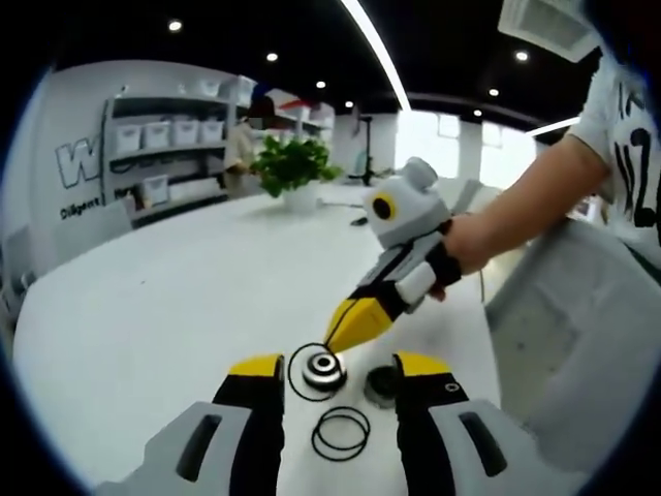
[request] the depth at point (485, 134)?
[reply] 11.6 feet
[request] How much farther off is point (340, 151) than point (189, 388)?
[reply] 14.7 feet
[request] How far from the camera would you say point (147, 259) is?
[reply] 1.4 feet
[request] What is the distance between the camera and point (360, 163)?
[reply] 6.7 feet
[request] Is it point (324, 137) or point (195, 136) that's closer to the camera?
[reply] Point (195, 136)
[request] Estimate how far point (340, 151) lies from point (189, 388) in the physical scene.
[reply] 16.9 feet
